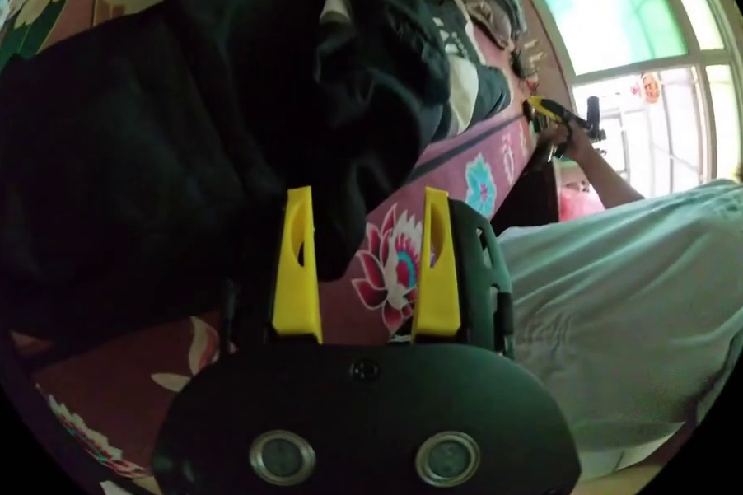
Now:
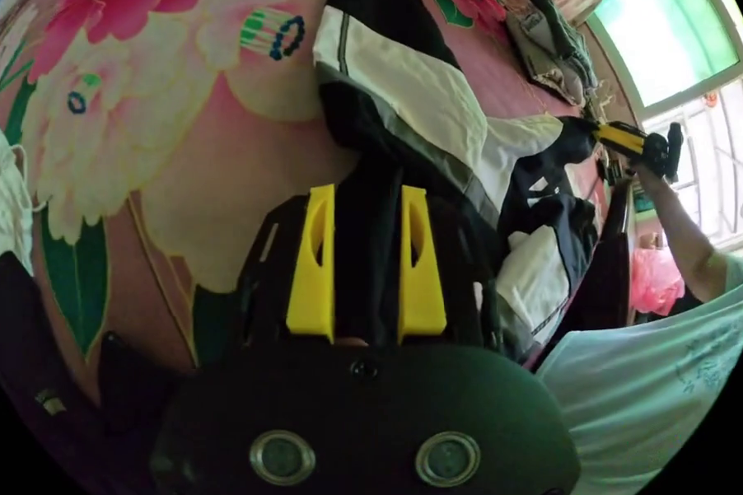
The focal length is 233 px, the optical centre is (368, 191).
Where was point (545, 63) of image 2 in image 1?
out of view
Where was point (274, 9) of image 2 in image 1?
out of view
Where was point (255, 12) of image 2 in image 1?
out of view
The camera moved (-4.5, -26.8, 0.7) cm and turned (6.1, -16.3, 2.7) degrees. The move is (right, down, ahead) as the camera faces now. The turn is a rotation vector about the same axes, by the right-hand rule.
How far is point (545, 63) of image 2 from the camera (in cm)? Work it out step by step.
In image 1: out of view, so can't triangulate
Depth by eye ~ 58.0 cm
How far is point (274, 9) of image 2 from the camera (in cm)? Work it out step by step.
In image 1: out of view, so can't triangulate
Depth by eye ~ 32.6 cm
